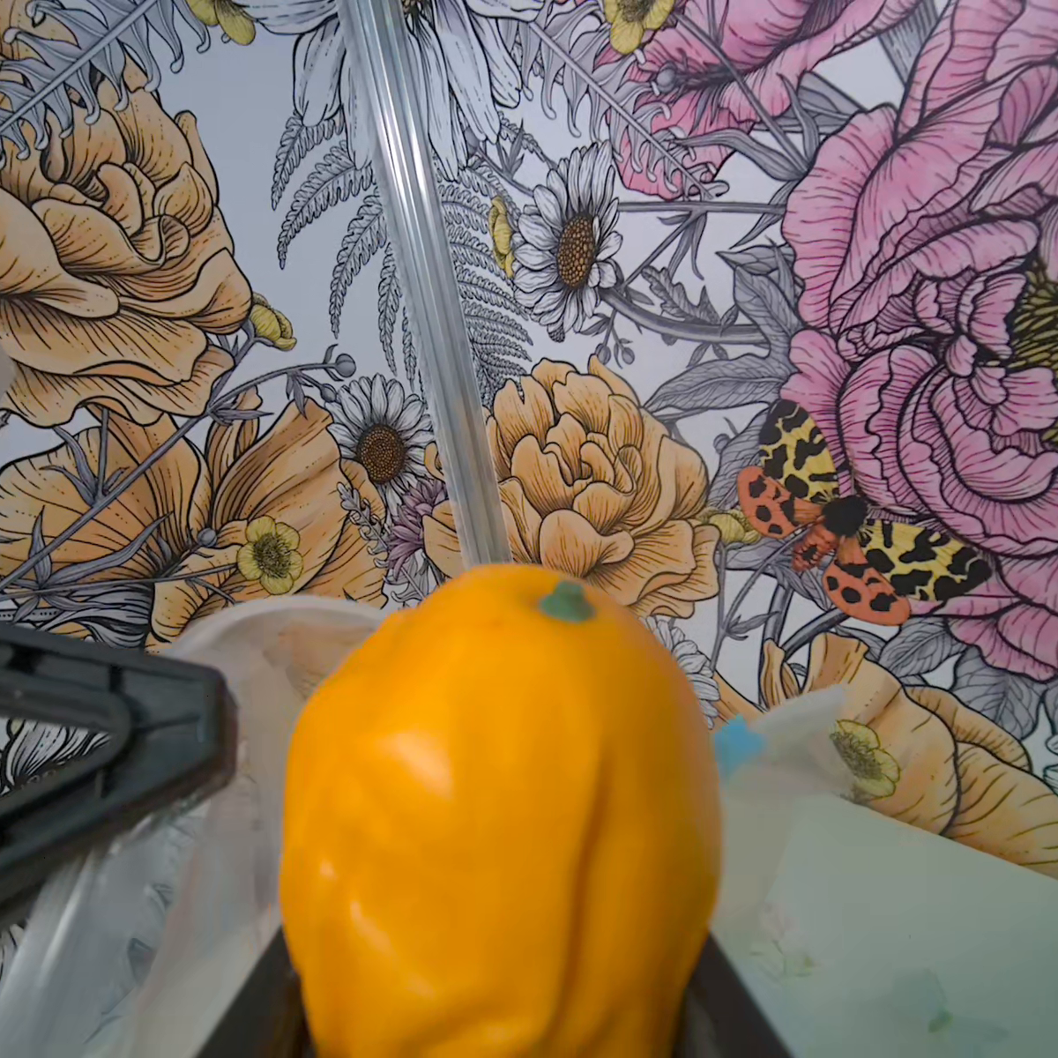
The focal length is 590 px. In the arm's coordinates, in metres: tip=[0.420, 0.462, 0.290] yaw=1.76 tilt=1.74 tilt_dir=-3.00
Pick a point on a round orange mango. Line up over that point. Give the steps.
Round orange mango: at (429, 765)
Going straight down, the gripper lands at: (491, 891)
Offset right in the image ≈ 0.002 m
Offset up in the image ≈ -0.023 m (as if seen from straight overhead; perspective puts the point's pixel above the landing spot)
Image right, in the arm's axes = (cos(yaw), sin(yaw)) = (cos(1.76), sin(1.76)) = (-0.188, 0.982)
Image up, in the arm's axes = (-sin(yaw), cos(yaw)) = (-0.982, -0.188)
Move = offset right × image right + offset up × image up = 0.002 × (-0.188, 0.982) + (-0.023) × (-0.982, -0.188) = (0.022, 0.006) m
Goal = tip + move = (0.420, 0.462) + (0.022, 0.006) = (0.442, 0.468) m
Distance to move = √(0.022² + 0.006²) = 0.023 m
Already lined up (within 0.02 m)? 0.023 ≥ 0.02, so no
